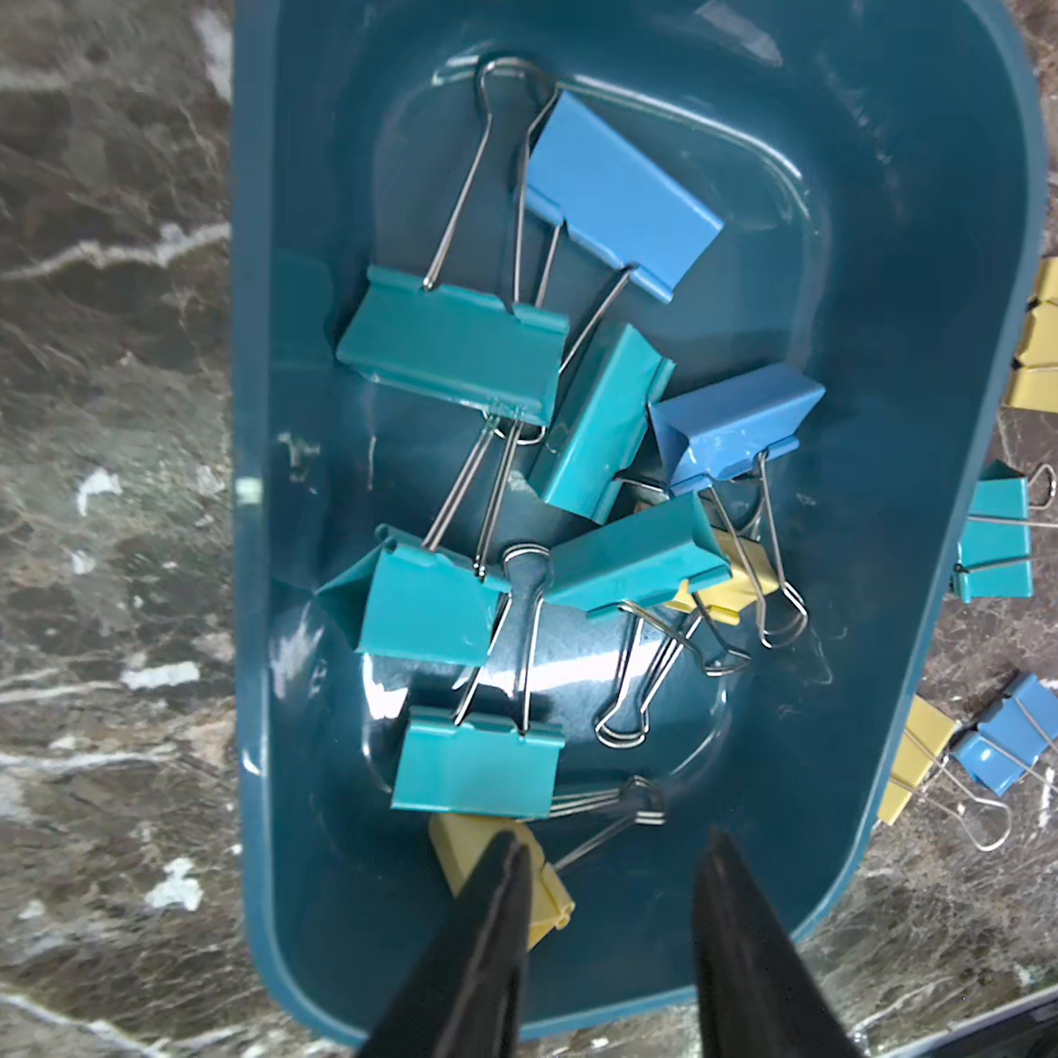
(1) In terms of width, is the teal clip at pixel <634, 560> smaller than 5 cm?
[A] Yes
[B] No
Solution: A
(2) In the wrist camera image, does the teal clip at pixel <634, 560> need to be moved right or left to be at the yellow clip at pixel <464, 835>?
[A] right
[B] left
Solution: B
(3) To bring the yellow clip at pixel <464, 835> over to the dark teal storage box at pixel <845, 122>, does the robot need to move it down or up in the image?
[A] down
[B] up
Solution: B
